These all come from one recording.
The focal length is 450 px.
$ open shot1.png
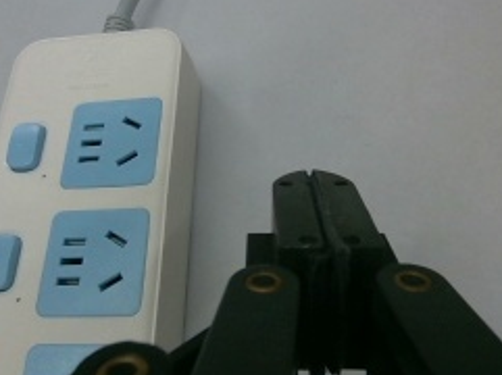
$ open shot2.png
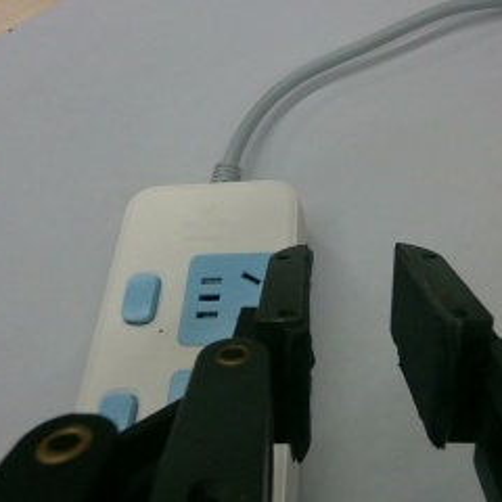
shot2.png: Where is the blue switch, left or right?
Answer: left
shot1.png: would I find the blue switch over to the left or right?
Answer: left
